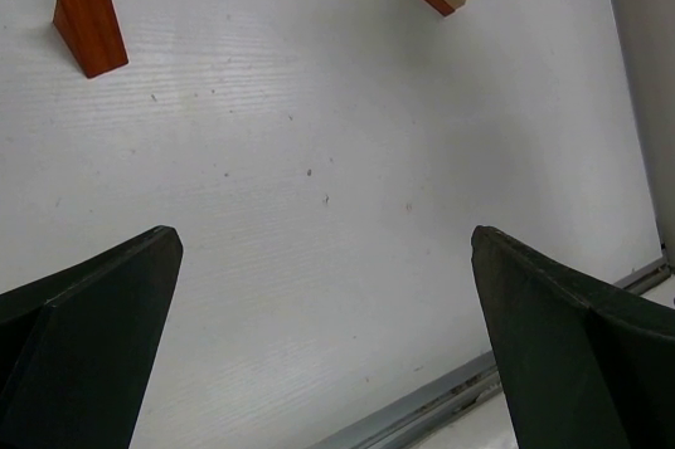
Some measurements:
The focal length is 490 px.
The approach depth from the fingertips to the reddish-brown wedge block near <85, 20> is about 18 centimetres.
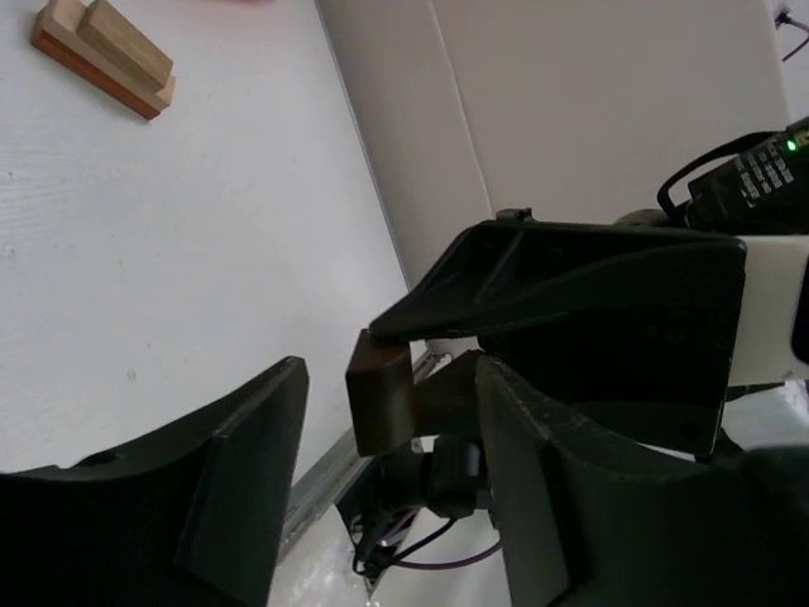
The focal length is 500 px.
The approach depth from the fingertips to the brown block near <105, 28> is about 28 centimetres.
